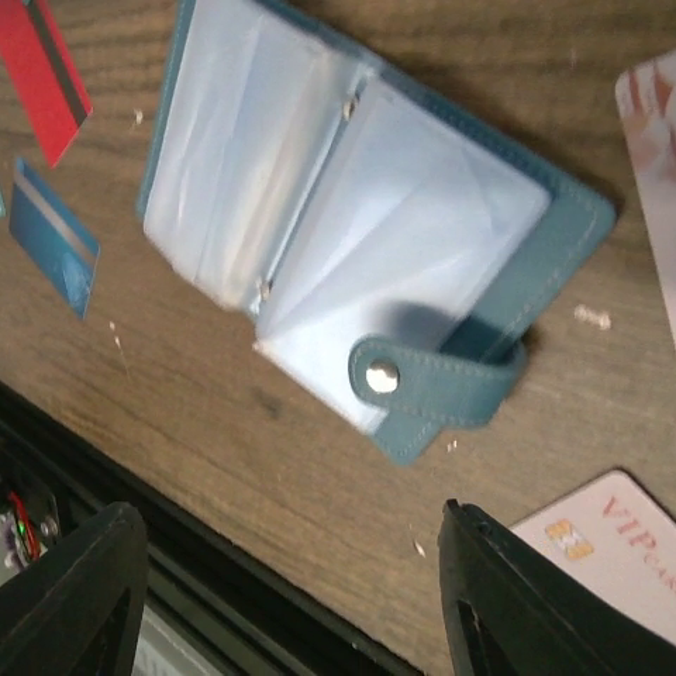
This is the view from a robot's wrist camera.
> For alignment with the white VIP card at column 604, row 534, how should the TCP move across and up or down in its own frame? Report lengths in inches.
3.5 in to the right, 1.7 in down
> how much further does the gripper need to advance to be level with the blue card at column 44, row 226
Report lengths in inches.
9.2 in
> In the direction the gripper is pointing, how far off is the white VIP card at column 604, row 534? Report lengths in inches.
1.8 in
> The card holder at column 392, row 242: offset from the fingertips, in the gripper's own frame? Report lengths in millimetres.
28 mm to the right, 29 mm up, 83 mm forward
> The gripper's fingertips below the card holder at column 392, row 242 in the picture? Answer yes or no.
yes
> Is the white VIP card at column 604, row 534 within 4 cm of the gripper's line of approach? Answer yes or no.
no
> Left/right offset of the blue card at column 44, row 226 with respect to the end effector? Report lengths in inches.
5.5 in to the left
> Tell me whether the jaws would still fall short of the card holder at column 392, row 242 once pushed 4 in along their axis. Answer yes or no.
no
